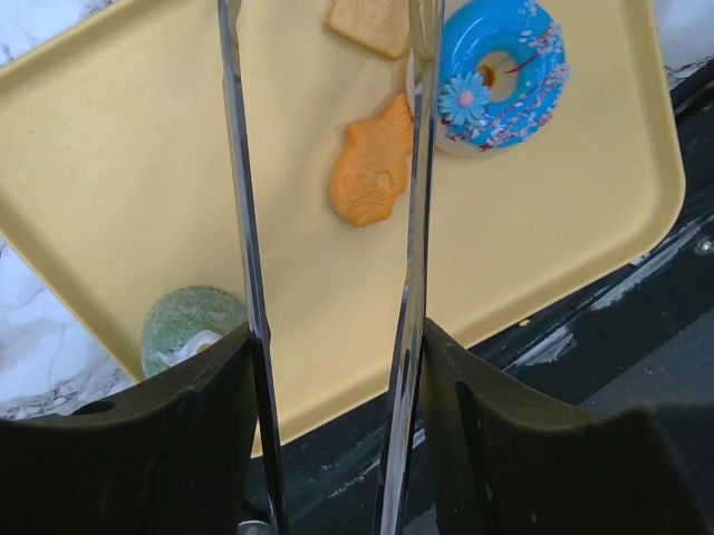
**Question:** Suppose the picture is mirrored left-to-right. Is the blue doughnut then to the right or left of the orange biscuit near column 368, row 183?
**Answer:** Left

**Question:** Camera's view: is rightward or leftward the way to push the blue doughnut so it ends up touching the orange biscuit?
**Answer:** Leftward

